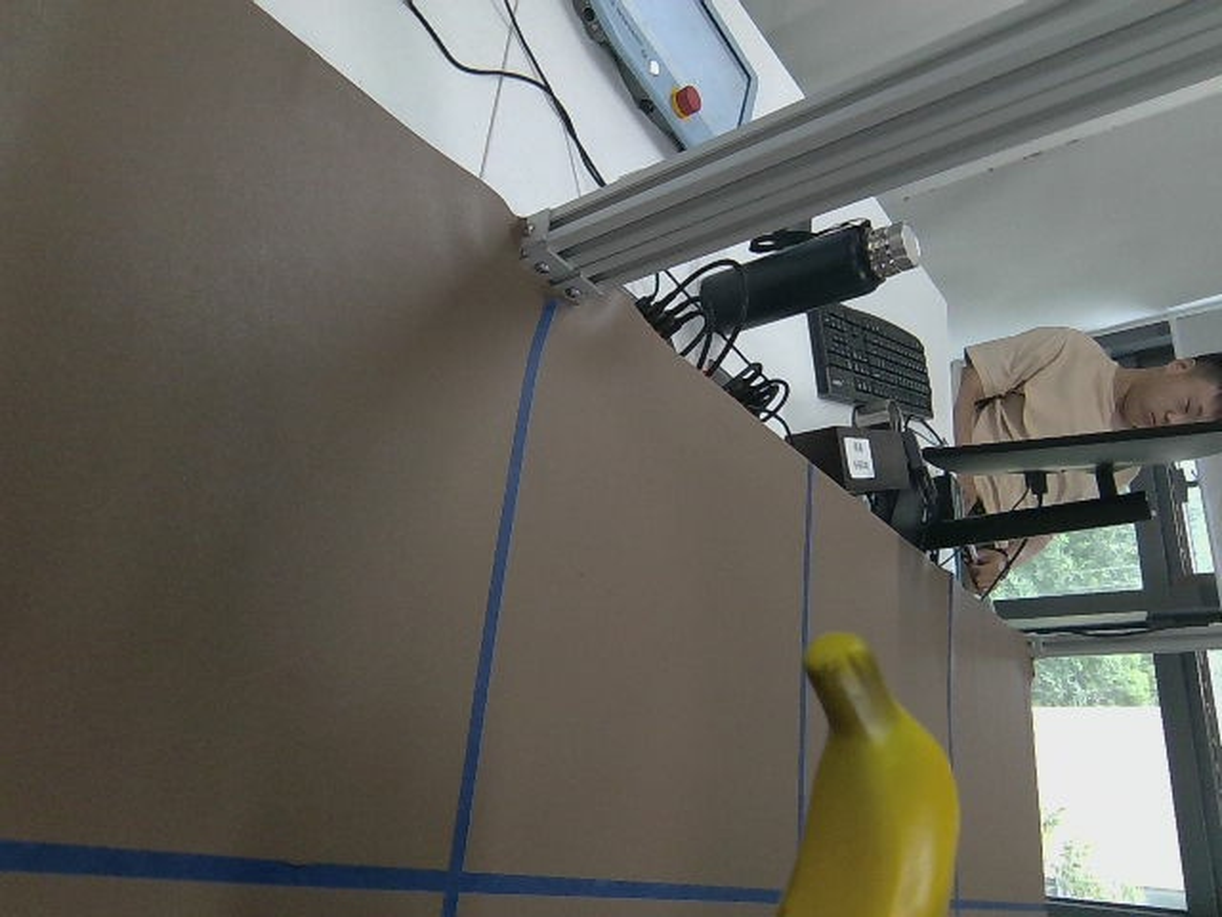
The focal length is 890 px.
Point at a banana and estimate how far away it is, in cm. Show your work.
Location: (875, 858)
Edges: (816, 775), (955, 788)
Span in the image = √((955 − 816)² + (788 − 775)²) = 140 px
Real span ≈ 3.3 cm
Distance from the camera = focal length × real span / span in the image = 890 × 3.3 / 140 = 21.0 cm
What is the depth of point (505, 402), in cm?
55.0
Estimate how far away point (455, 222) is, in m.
0.54
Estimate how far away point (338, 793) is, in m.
0.42
